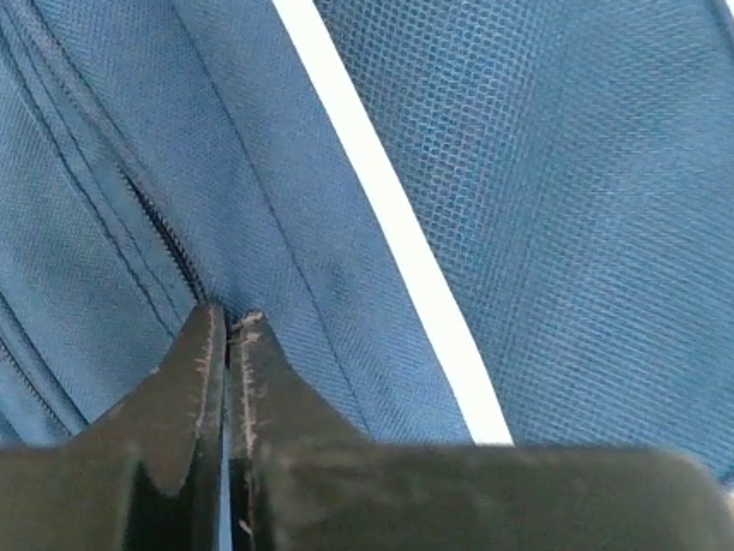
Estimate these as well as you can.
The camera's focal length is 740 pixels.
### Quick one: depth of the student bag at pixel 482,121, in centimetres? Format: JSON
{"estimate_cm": 18.4}

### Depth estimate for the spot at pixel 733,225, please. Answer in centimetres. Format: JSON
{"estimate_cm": 20.4}

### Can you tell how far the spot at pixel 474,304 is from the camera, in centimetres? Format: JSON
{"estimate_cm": 19.1}

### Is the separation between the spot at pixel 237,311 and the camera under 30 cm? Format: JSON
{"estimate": true}

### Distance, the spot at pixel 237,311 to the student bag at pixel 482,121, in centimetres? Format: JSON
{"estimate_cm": 7.6}

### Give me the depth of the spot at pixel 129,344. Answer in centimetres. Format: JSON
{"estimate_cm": 17.3}

